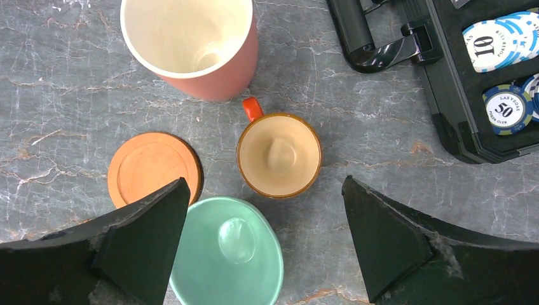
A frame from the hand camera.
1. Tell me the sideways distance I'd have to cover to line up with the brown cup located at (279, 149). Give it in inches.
Right by 0.5 inches
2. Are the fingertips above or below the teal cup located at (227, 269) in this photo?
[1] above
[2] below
1
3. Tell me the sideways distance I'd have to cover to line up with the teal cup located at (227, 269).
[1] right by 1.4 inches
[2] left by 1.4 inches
2
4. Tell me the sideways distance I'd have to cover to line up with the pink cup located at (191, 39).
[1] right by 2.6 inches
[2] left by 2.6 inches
2
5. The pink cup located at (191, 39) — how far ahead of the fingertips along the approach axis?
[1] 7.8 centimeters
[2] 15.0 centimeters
2
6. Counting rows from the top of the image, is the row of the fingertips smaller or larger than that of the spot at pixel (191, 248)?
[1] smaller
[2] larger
1
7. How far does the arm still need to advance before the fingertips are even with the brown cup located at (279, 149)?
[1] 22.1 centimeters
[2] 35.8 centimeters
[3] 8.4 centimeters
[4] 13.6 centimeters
3
